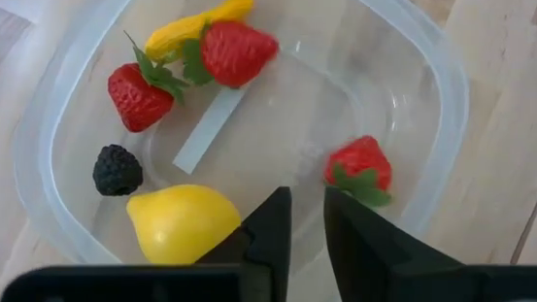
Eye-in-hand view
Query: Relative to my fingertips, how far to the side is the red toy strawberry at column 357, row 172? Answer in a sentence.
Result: Centering the tool tip on the red toy strawberry at column 357, row 172 calls for a sideways translation of 30 millimetres right.
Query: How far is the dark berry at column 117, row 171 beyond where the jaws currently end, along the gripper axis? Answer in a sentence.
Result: The approach depth from the fingertips to the dark berry at column 117, row 171 is about 46 millimetres.
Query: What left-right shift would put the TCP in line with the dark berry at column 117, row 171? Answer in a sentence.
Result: Relative to the jaws, the side-to-side position of the dark berry at column 117, row 171 is 91 millimetres left.
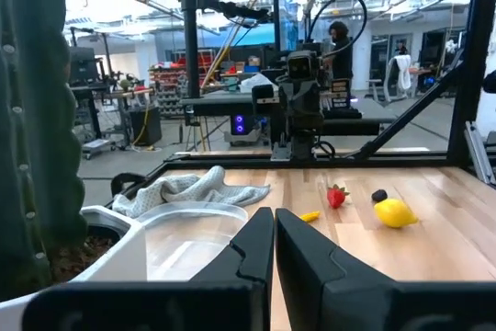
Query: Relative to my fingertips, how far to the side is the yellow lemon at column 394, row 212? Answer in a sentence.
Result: Centering the tool tip on the yellow lemon at column 394, row 212 calls for a sideways translation of 228 millimetres right.
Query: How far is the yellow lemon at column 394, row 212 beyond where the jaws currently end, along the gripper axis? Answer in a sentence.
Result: The approach depth from the fingertips to the yellow lemon at column 394, row 212 is about 332 millimetres.
